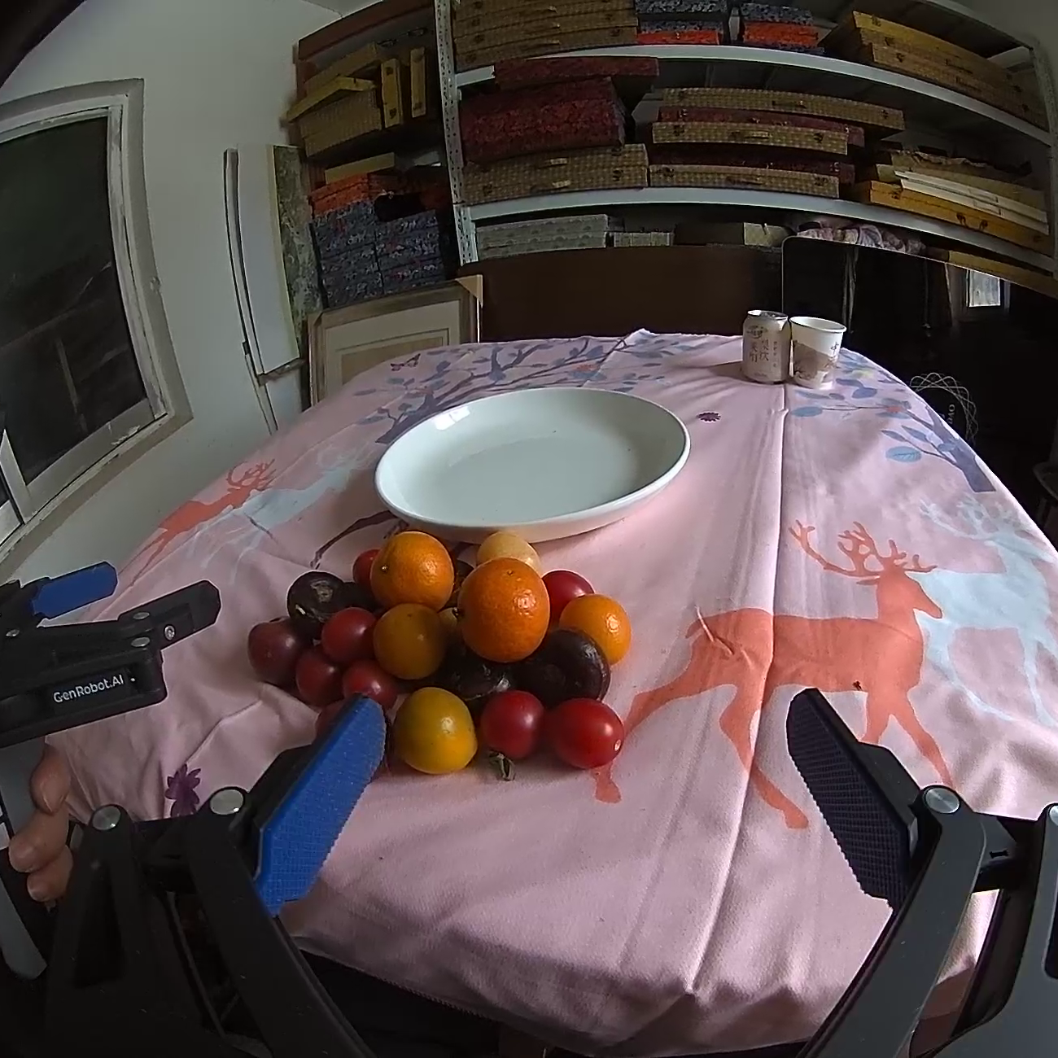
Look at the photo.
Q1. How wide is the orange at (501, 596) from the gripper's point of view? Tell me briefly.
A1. Close to 4 cm.

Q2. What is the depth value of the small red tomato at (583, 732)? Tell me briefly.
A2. Somewhere near 19 cm.

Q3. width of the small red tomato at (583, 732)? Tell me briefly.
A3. It measures about 3 cm.

